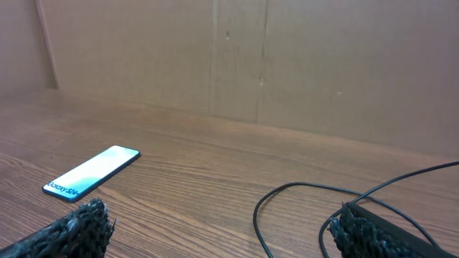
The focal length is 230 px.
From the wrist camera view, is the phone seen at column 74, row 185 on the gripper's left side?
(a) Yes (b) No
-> a
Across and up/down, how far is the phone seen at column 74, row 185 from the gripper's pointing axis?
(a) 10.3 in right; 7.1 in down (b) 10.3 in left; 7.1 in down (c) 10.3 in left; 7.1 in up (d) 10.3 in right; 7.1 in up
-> b
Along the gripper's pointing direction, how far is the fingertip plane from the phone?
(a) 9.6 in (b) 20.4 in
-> a
